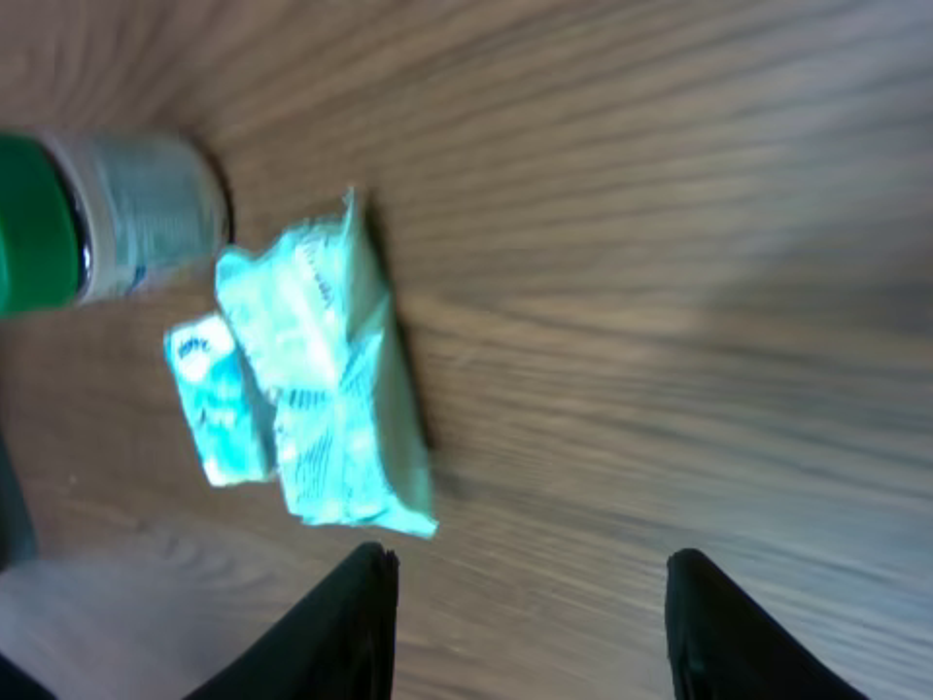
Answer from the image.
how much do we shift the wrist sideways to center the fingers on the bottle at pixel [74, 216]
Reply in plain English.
To line the gripper up with the bottle at pixel [74, 216], it needs to move 17.0 cm left.
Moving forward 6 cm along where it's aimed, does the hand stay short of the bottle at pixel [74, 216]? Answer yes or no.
Yes
